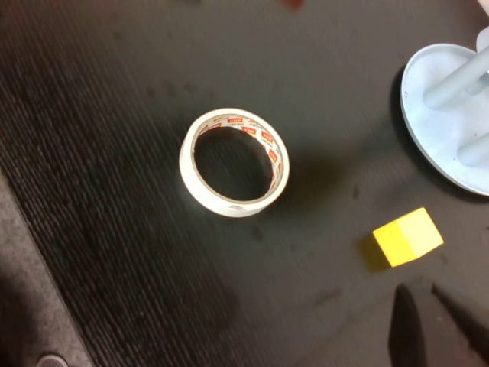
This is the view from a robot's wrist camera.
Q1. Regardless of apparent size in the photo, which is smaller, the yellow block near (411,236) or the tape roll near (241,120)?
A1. The yellow block.

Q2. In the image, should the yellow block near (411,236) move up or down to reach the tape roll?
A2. Up.

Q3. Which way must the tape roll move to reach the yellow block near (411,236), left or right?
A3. Right.

